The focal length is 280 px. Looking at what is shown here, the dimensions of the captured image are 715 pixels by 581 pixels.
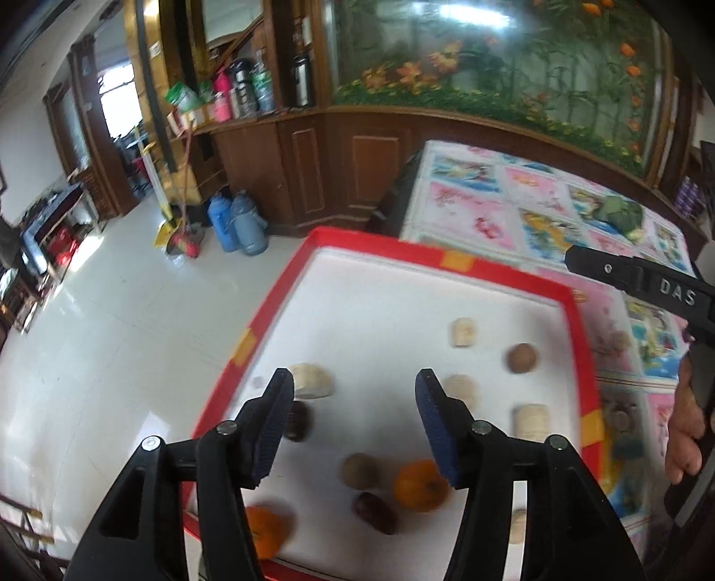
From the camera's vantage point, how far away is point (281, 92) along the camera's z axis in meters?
1.08

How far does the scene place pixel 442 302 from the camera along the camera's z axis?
0.761 feet

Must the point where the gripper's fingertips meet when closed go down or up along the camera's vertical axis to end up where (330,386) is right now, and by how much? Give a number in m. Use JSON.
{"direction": "down", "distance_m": 0.022}

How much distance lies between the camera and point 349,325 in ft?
0.71

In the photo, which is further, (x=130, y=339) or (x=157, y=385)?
(x=130, y=339)

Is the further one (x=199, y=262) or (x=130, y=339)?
(x=199, y=262)

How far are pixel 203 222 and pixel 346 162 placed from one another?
117.5 centimetres

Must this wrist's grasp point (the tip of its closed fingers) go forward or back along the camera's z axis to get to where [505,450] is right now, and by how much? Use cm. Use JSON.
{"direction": "back", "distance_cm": 6.9}

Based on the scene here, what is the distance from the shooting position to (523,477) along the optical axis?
0.06m

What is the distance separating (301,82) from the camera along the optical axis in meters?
1.09

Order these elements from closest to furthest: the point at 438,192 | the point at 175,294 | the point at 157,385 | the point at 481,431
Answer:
the point at 481,431 < the point at 438,192 < the point at 157,385 < the point at 175,294

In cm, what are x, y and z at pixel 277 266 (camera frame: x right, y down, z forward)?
(-42.5, -20.1, 147.7)

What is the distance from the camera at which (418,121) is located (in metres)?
1.03

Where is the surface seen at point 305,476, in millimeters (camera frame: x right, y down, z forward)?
(-30, 106, 143)

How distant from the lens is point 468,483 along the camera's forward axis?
0.201ft

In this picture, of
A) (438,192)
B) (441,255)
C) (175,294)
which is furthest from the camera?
(175,294)

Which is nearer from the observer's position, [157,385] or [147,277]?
[157,385]

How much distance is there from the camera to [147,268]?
159.9 centimetres

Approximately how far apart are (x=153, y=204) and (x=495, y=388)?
3.49 meters

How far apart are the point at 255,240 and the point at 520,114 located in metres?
1.57

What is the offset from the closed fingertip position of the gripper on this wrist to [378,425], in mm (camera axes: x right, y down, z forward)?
(16, 44, 35)

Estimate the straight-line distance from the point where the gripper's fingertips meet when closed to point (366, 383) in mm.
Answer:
59

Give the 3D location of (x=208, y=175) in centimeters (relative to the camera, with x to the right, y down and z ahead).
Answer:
(-105.2, -91.4, 163.9)

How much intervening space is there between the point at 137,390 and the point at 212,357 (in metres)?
0.47

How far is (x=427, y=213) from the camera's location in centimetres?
33.3

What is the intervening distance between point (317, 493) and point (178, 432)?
1100mm

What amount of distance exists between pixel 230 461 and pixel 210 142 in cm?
210.9
